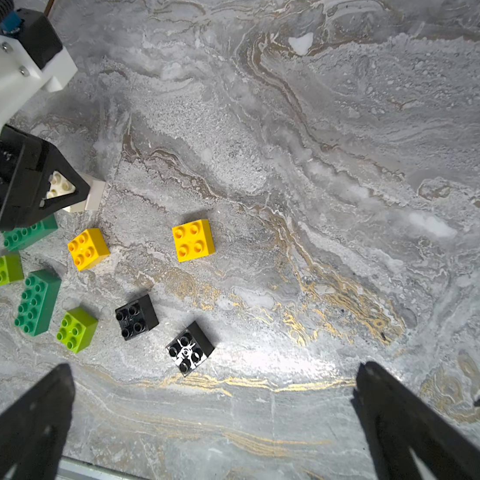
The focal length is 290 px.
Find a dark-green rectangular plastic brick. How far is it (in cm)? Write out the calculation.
Location: (20, 237)
Edge pixels: (3, 243), (57, 224)
Apparent size = √((57 − 3)² + (243 − 224)²) = 57 px
Actual size ≈ 6.7 cm
Depth = focal length × actual size ÷ apparent size = 290 × 6.7 ÷ 57 = 34.1 cm
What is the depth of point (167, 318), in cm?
30.2
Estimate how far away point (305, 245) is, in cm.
25.9
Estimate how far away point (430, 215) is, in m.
0.229
